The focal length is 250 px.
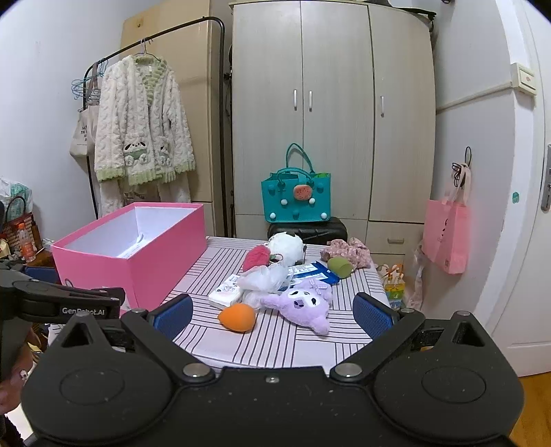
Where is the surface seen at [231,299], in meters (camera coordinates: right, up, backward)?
(-0.062, -0.093, -0.379)

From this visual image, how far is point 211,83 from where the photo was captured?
1224 mm

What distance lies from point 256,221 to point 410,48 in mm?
1270

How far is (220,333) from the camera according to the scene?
33.6 centimetres

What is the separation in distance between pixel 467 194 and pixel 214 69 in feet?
4.69

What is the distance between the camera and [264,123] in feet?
3.81

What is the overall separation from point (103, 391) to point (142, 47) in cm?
154.8

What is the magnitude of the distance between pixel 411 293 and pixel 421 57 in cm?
127.5

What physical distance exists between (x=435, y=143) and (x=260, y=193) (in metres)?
1.00

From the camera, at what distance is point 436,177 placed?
3.662 ft

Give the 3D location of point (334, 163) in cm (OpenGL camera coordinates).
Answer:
(30.6, 36.5, -119.1)

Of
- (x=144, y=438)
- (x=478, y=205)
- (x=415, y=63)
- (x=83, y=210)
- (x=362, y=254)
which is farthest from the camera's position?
(x=83, y=210)

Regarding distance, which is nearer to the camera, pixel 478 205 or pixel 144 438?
pixel 144 438

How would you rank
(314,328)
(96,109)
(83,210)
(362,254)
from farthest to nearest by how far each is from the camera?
(83,210)
(96,109)
(362,254)
(314,328)

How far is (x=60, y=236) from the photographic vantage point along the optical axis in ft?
3.83

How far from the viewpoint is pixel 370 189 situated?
121.1 cm

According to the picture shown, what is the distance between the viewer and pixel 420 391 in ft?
0.14

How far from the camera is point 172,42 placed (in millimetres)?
1111

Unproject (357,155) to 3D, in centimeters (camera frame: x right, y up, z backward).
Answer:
(41.9, 40.5, -115.7)

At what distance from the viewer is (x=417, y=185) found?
1161 mm

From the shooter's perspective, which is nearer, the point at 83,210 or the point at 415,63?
the point at 415,63

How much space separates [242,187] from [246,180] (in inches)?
1.66
